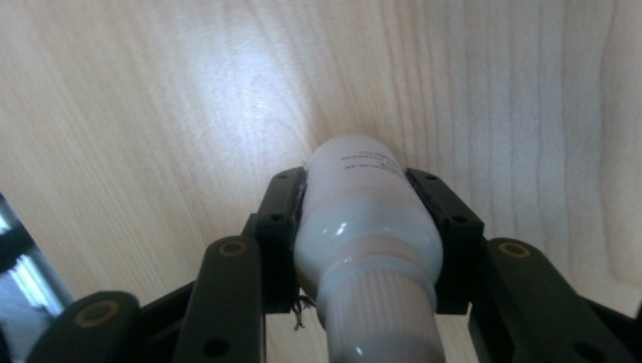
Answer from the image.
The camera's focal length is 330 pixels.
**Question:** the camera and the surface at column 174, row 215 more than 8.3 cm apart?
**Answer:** yes

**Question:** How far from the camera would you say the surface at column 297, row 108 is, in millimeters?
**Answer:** approx. 120 mm

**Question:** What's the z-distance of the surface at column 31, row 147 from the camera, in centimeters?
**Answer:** approx. 13.3 cm

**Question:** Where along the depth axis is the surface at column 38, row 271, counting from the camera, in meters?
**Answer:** approx. 0.158 m

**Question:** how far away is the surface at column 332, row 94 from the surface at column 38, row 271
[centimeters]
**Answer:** approx. 16.4 cm

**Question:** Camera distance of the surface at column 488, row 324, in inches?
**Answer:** approx. 2.6 in

